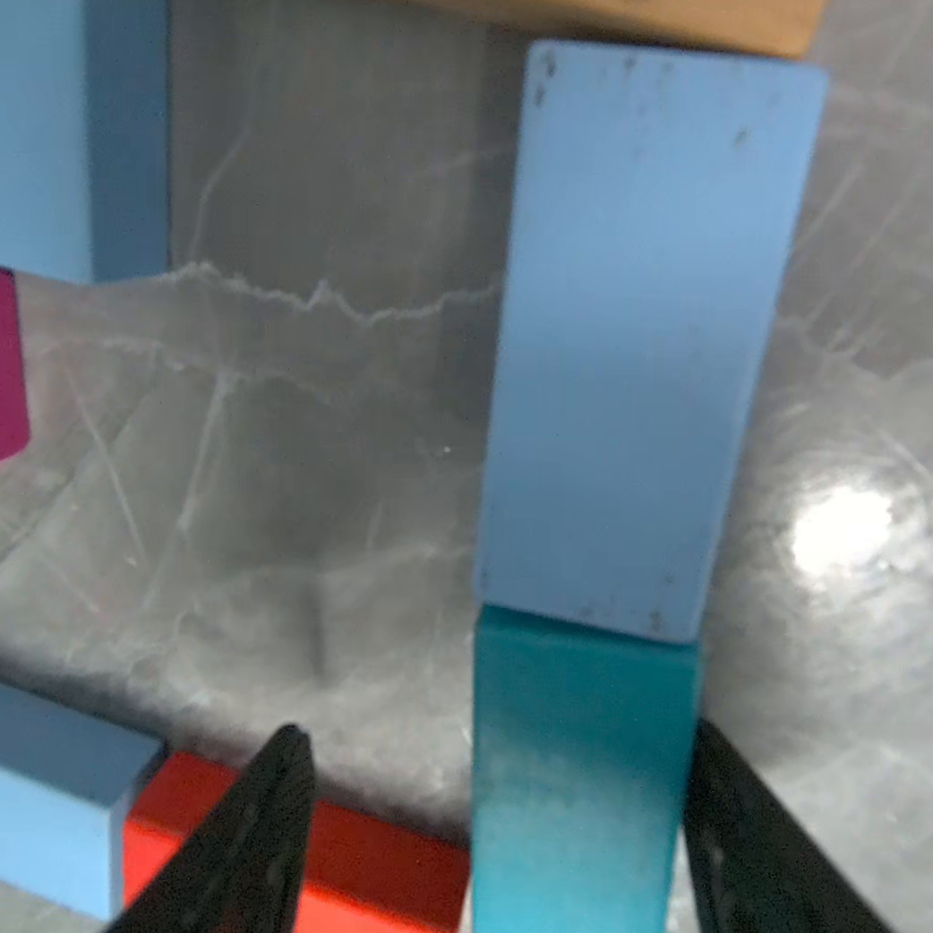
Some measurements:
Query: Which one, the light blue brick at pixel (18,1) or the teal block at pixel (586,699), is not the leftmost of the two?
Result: the teal block
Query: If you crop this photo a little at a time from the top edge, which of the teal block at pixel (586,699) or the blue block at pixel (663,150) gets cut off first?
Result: the blue block
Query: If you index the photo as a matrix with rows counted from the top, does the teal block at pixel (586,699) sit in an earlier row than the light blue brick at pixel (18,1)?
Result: no
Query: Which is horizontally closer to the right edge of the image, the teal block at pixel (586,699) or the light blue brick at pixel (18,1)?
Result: the teal block
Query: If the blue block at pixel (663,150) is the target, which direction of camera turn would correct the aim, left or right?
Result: right
